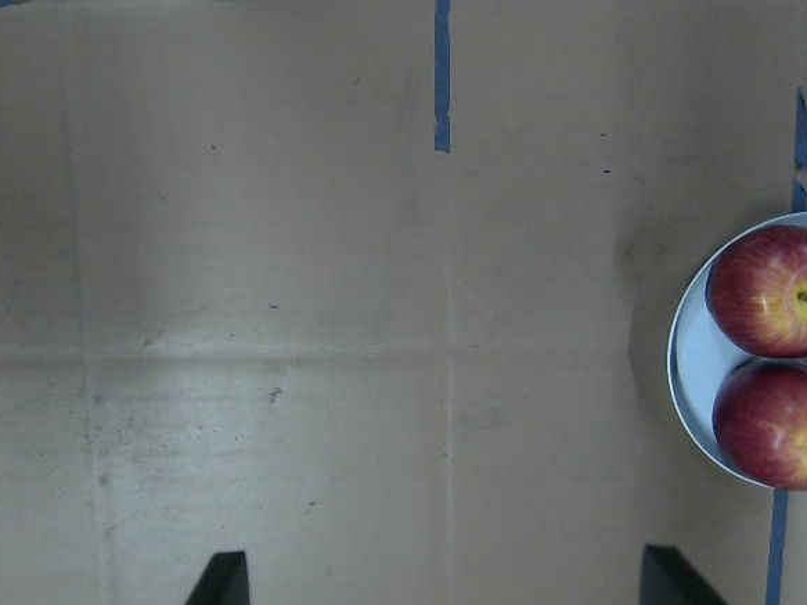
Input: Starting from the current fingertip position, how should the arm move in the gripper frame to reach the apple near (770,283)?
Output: right 20.0 cm, up 6.3 cm, forward 21.0 cm
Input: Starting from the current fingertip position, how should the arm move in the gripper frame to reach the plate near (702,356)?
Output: right 19.3 cm, up 1.2 cm, forward 27.1 cm
